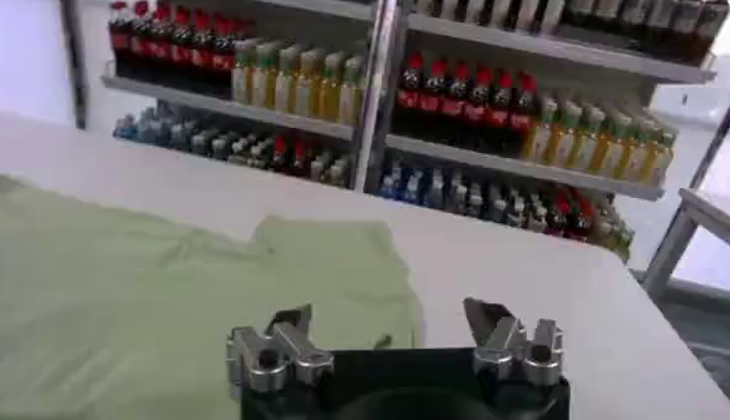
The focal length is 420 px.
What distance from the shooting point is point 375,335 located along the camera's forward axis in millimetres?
385

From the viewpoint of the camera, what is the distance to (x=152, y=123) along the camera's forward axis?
1534 millimetres

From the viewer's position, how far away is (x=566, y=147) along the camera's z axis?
4.215 ft

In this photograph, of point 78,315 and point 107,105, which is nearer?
point 78,315

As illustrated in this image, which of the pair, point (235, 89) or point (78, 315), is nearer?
point (78, 315)

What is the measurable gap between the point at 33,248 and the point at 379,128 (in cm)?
101.4

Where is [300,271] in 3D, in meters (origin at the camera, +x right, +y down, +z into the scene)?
(-0.071, 0.068, 0.461)

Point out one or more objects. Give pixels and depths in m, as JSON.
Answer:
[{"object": "shirt", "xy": [138, 288], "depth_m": 0.391}]

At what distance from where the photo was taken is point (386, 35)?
1.171 metres

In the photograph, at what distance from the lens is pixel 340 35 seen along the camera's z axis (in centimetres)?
155.6

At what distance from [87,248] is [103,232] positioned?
0.035 metres

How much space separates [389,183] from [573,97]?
0.727m

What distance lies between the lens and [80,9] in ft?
6.697

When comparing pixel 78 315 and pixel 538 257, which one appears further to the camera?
pixel 538 257

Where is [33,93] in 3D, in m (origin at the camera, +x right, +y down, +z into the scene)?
(-1.713, -0.600, 2.222)

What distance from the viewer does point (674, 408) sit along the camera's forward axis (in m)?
0.352

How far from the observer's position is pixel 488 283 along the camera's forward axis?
496mm

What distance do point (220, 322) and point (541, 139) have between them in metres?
1.192
